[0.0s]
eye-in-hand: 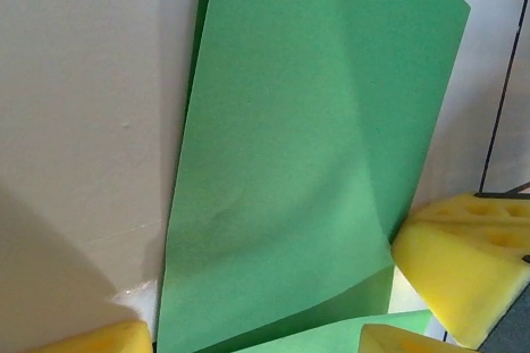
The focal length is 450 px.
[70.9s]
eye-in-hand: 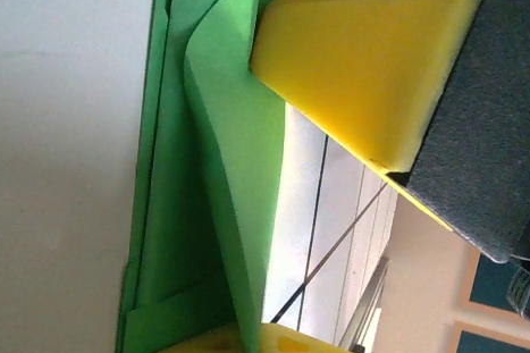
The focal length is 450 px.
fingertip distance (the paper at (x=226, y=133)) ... 44 millimeters
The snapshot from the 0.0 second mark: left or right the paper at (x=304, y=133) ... Right
